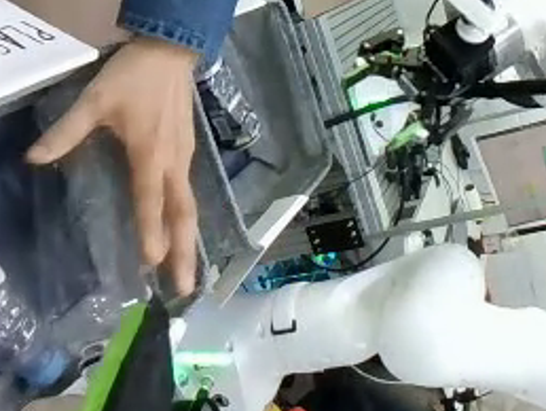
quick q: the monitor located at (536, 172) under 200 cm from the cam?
no
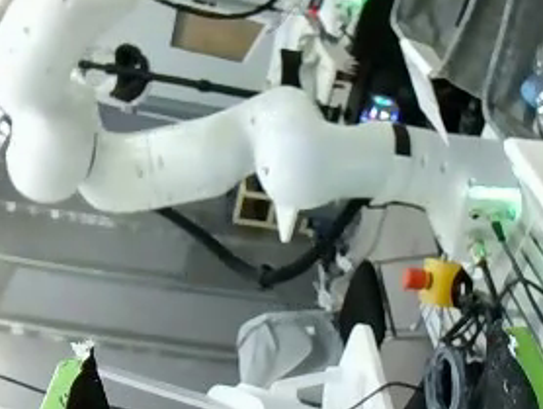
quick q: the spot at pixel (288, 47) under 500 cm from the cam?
yes
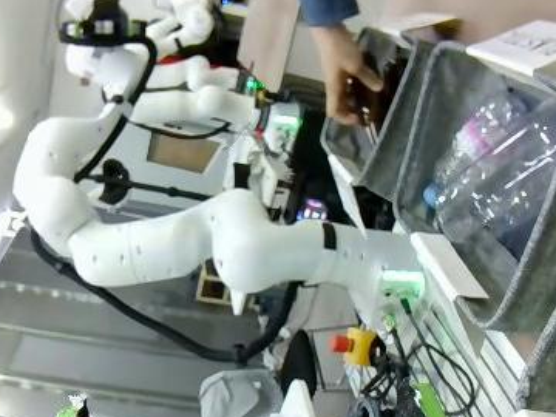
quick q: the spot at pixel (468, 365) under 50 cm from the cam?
no
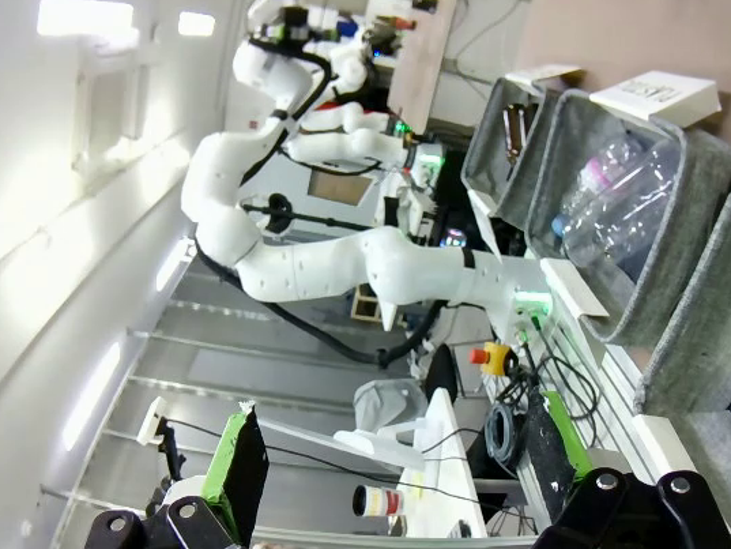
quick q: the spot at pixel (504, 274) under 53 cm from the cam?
no
